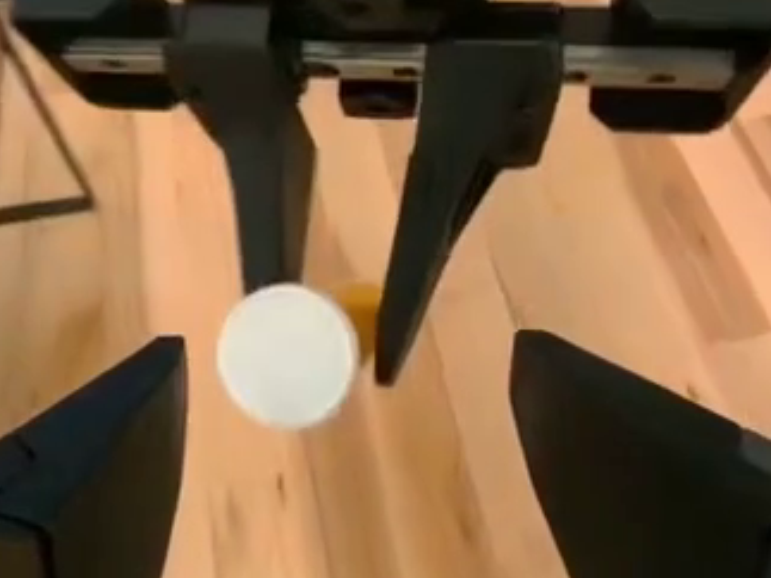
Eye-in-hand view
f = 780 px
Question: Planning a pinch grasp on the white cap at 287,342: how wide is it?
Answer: 2.6 cm.

